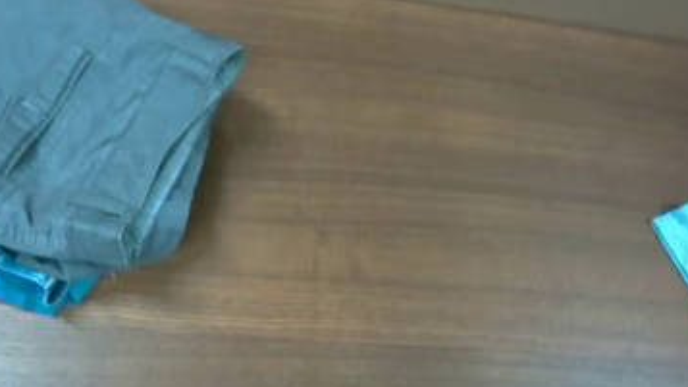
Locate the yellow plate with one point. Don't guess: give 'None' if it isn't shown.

None

checking depth order, the spot at pixel 546,328 or the spot at pixel 58,170 nearer the camera?

the spot at pixel 58,170

I need the depth offset of the spot at pixel 305,112 relative to the spot at pixel 51,230, please. Answer in m. A rough figure will do.

0.20 m

Can the camera see the folded grey cotton shorts right now?

yes

